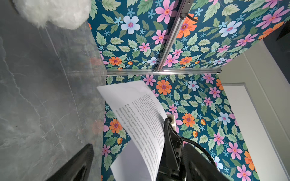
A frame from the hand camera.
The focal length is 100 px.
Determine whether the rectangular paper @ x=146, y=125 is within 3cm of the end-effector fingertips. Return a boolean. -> false
